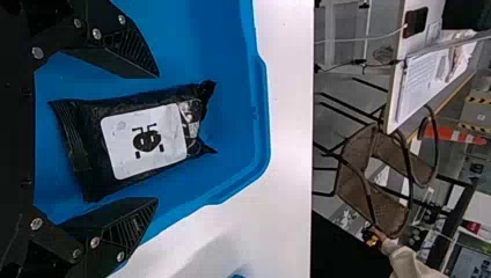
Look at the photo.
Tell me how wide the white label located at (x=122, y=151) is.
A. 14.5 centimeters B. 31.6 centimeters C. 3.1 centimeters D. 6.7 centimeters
D.
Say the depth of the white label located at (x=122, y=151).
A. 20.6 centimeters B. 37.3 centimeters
A.
